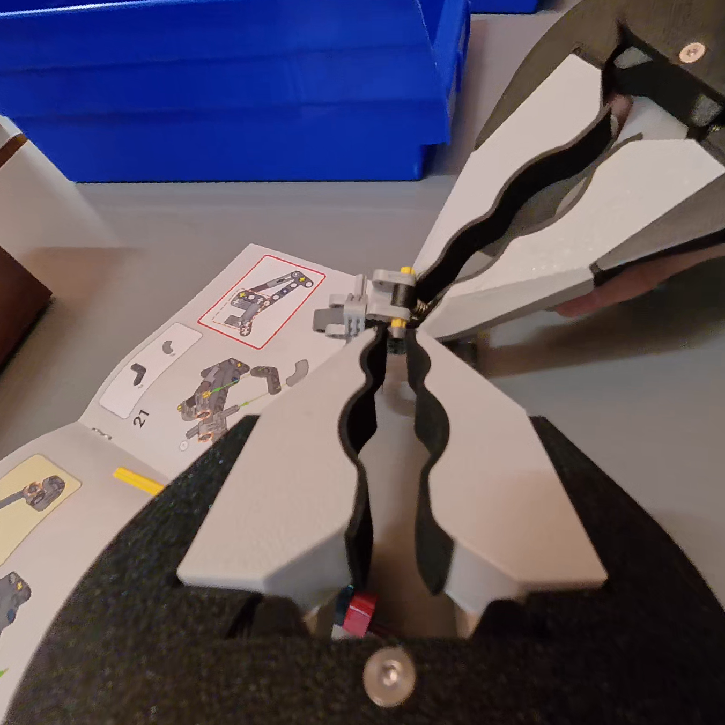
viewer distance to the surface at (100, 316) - 25.7 cm
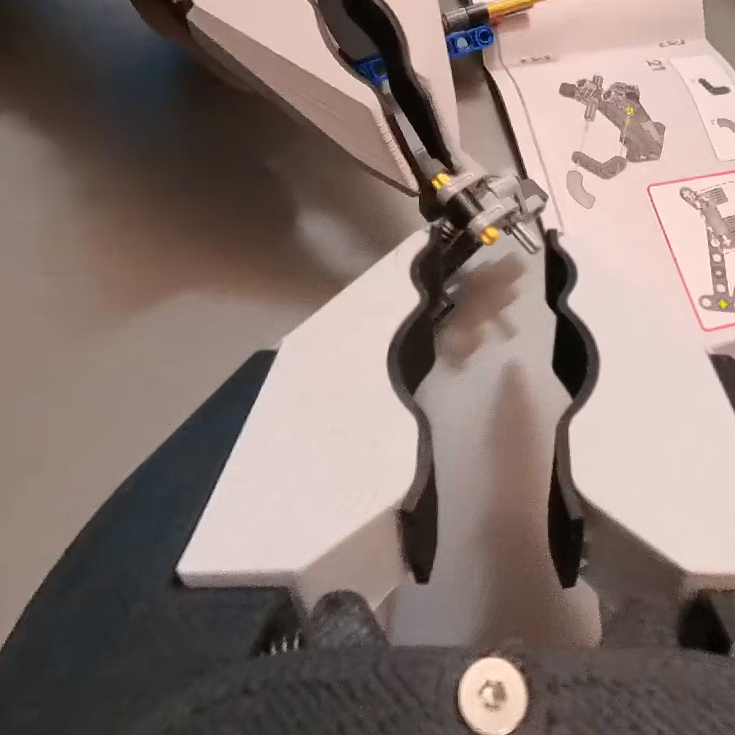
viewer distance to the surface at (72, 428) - 19.2 cm
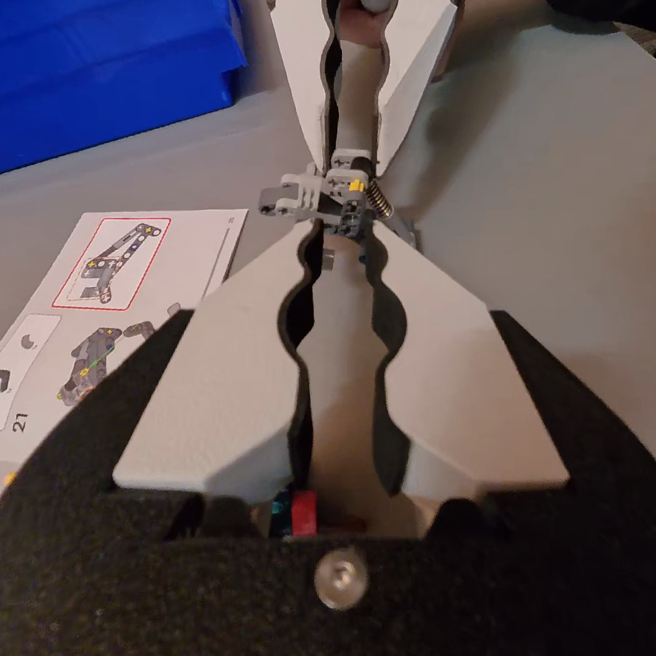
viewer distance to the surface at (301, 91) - 15.5 cm
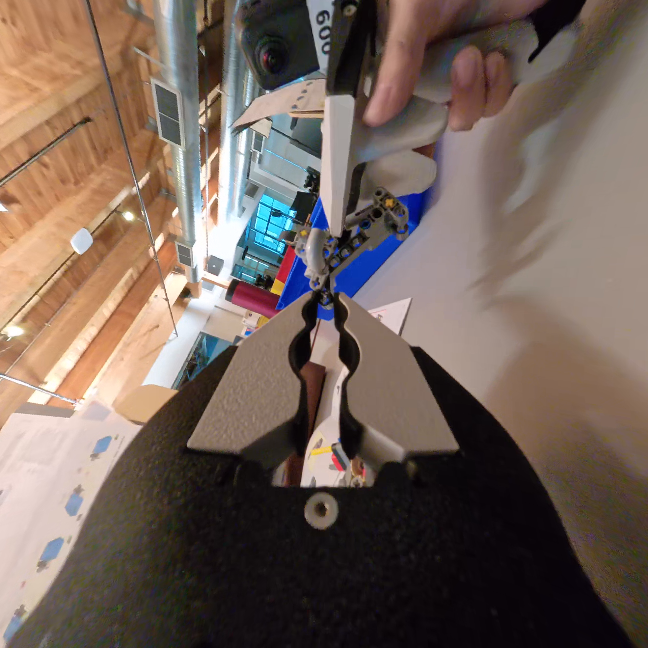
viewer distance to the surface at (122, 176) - 351.3 cm
